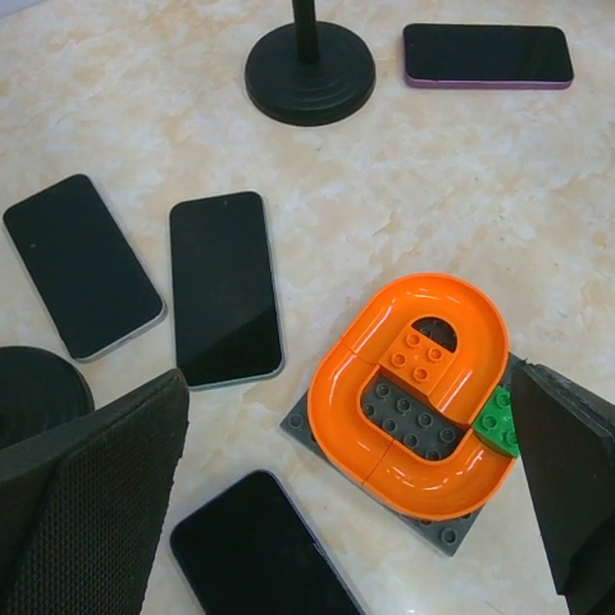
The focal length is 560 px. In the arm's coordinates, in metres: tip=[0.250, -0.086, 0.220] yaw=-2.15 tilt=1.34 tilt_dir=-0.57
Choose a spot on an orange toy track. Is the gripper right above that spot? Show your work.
Orange toy track: at (432, 490)
Going straight down, the gripper lands at: (365, 490)
Error right in the image ≈ 0.037 m
Error up in the image ≈ -0.001 m
Image right, in the arm's axes = (cos(yaw), sin(yaw)) = (cos(-2.15), sin(-2.15)) = (-0.547, -0.837)
Image up, in the arm's axes = (-sin(yaw), cos(yaw)) = (0.837, -0.547)
Move = error right × image right + error up × image up = 0.037 × (-0.547, -0.837) + (-0.001) × (0.837, -0.547) = (-0.021, -0.030) m
Target = tip + move = (0.250, -0.086) + (-0.021, -0.030) = (0.229, -0.116) m
Distance to move = √((-0.021)² + (-0.030)²) = 0.037 m
Lined up (within 0.02 m)? 0.037 ≥ 0.02, so no
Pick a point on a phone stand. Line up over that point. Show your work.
Phone stand: at (311, 76)
Going straight down, the gripper lands at: (365, 490)
Error right in the image ≈ -0.043 m
Error up in the image ≈ 0.329 m
Image right, in the arm's axes = (cos(yaw), sin(yaw)) = (cos(-2.15), sin(-2.15)) = (-0.547, -0.837)
Image up, in the arm's axes = (-sin(yaw), cos(yaw)) = (0.837, -0.547)
Move = error right × image right + error up × image up = -0.043 × (-0.547, -0.837) + 0.329 × (0.837, -0.547) = (0.299, -0.144) m
Target = tip + move = (0.250, -0.086) + (0.299, -0.144) = (0.549, -0.230) m
Distance to move = √(0.299² + (-0.144)²) = 0.332 m
Lined up before moving (within 0.02 m)? 0.332 ≥ 0.02, so no
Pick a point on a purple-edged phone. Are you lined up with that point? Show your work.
Purple-edged phone: at (458, 57)
Going straight down, the gripper lands at: (365, 490)
Error right in the image ≈ 0.083 m
Error up in the image ≈ 0.365 m
Image right, in the arm's axes = (cos(yaw), sin(yaw)) = (cos(-2.15), sin(-2.15)) = (-0.547, -0.837)
Image up, in the arm's axes = (-sin(yaw), cos(yaw)) = (0.837, -0.547)
Move = error right × image right + error up × image up = 0.083 × (-0.547, -0.837) + 0.365 × (0.837, -0.547) = (0.260, -0.269) m
Target = tip + move = (0.250, -0.086) + (0.260, -0.269) = (0.510, -0.355) m
Distance to move = √(0.260² + (-0.269)²) = 0.374 m
Lined up (within 0.02 m)? 0.374 ≥ 0.02, so no
